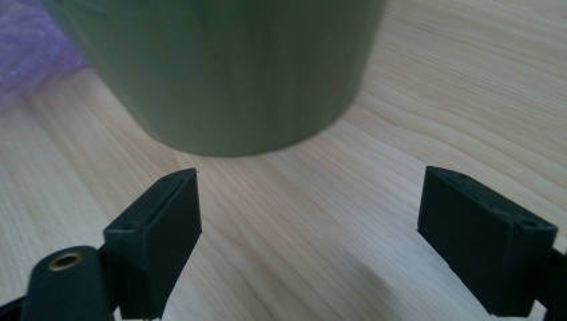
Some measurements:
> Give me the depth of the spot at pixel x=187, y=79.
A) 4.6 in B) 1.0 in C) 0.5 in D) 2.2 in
A) 4.6 in
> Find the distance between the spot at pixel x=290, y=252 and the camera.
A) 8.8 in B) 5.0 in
B) 5.0 in
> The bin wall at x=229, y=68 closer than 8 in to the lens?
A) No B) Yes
B) Yes
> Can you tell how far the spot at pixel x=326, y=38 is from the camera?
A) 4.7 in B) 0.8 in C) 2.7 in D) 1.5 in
A) 4.7 in
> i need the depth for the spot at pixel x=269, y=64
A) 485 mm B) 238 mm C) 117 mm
C) 117 mm
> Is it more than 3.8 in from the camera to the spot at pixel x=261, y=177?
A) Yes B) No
A) Yes
